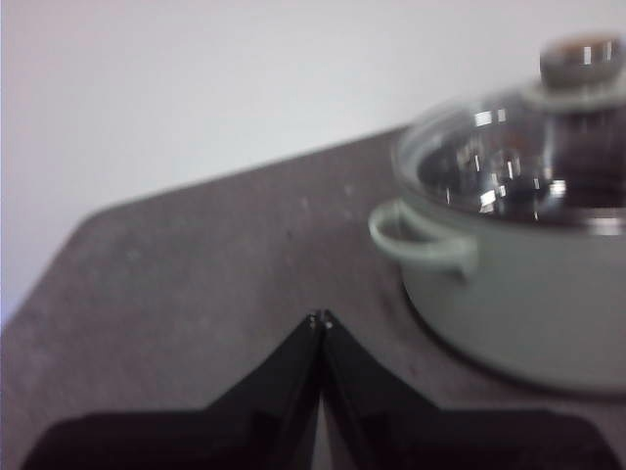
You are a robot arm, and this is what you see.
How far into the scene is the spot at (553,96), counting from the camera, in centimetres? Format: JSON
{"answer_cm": 27.4}
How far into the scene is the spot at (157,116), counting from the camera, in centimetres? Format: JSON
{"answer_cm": 71.6}
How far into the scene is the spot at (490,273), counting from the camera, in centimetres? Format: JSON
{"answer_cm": 24.4}
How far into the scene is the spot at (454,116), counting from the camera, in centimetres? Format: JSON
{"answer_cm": 37.0}
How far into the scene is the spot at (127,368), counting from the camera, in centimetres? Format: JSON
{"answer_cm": 40.6}
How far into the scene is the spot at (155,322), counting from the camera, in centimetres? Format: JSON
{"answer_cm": 45.6}
